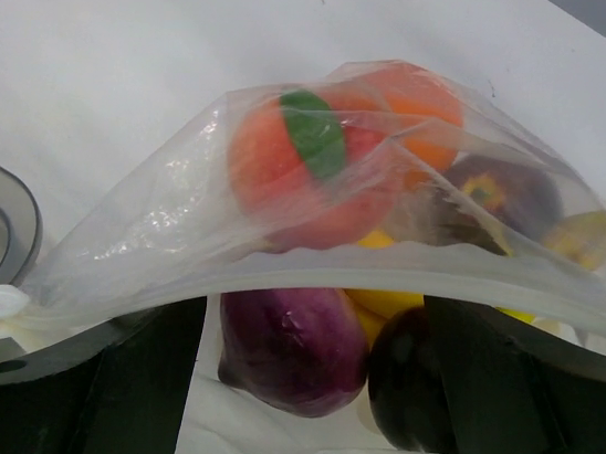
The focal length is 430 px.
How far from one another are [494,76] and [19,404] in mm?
431

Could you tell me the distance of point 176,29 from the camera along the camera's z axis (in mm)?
394

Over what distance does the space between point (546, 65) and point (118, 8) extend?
407 millimetres

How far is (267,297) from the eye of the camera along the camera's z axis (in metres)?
0.142

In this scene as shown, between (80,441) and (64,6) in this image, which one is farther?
(64,6)

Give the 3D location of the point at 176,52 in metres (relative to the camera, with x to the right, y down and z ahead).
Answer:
(-0.109, -0.150, 0.378)

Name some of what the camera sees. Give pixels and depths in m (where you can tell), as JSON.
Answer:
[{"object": "yellow banana", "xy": [389, 299]}, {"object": "dark red apple", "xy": [295, 348], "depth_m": 0.140}]

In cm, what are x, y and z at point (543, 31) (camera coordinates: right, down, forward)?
(25.0, -20.4, 43.7)

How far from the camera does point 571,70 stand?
0.407 metres

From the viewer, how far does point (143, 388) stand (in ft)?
0.321

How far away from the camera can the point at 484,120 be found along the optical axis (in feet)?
1.171

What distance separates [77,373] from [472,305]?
0.092m

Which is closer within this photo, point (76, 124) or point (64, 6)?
point (76, 124)

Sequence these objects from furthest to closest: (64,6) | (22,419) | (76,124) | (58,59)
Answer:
(64,6)
(58,59)
(76,124)
(22,419)

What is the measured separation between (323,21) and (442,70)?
4.87 inches

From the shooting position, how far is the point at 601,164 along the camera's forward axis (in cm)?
34.6

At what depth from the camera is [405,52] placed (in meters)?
0.401

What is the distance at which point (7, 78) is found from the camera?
1.139 ft
